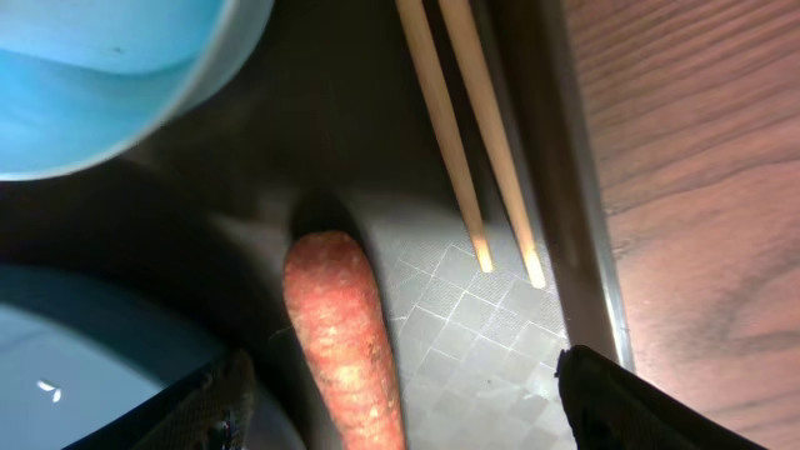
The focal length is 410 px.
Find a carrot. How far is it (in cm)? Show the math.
Position in the image: (329, 280)
Edges: (304, 353), (385, 335)
Span in pixels = √((385 − 304)² + (353 − 335)²) = 83 px
Real span ≈ 2.5 cm
Depth = focal length × real span / span in pixels = 410 × 2.5 / 83 = 12.3 cm
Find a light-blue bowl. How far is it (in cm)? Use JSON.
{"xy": [84, 101], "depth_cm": 10.6}
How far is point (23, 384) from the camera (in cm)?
15.3
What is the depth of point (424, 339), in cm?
14.3
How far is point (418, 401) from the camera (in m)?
0.151
